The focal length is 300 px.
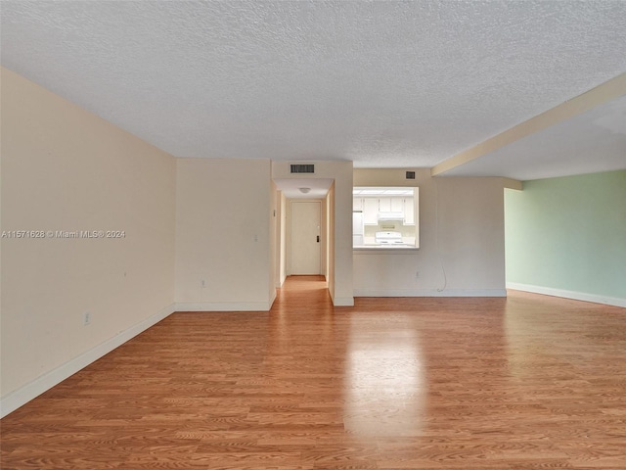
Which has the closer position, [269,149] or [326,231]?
[269,149]

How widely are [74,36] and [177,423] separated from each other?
8.03 ft

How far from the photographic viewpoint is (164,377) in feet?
8.35

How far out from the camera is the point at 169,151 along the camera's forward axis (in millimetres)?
4312

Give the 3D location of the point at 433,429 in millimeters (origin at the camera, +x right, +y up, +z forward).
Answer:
(757, -1217, 1870)

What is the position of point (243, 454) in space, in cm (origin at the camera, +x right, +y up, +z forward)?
(-39, -122, 166)

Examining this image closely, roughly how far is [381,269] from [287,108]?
3.94 m

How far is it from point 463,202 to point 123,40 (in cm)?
581

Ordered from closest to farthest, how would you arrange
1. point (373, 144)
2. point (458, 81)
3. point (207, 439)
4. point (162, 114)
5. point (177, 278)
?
point (207, 439) → point (458, 81) → point (162, 114) → point (373, 144) → point (177, 278)

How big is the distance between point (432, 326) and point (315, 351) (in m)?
1.78

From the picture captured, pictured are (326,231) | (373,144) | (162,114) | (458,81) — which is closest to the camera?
(458,81)

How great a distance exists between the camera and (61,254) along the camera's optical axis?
2.52 m

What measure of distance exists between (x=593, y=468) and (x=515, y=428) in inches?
14.6

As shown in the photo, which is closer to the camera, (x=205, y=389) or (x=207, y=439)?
(x=207, y=439)

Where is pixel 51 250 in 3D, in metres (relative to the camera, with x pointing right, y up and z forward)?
(-2.13, -0.12, 2.43)

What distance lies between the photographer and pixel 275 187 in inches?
222

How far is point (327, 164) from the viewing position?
5.02m

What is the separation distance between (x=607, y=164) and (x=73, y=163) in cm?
707

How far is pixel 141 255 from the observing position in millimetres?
3709

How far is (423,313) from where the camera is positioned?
4.60 meters

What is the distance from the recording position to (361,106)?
2.73 metres

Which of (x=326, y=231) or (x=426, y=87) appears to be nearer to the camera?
(x=426, y=87)

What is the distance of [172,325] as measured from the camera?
4012mm
